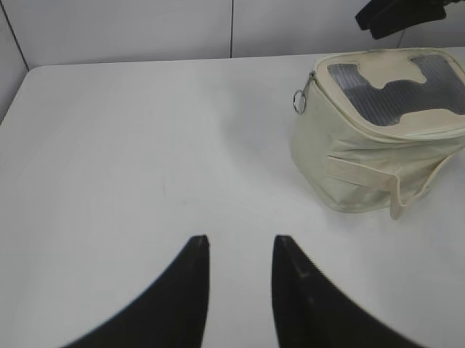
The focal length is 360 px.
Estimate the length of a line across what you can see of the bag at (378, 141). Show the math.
Real size ≈ 18.7 cm
Endpoints: (378, 51), (378, 208)
Size in pixels = 208 - 51 = 157 px
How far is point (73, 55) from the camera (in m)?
0.662
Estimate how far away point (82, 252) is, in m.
0.392
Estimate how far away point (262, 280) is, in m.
0.371
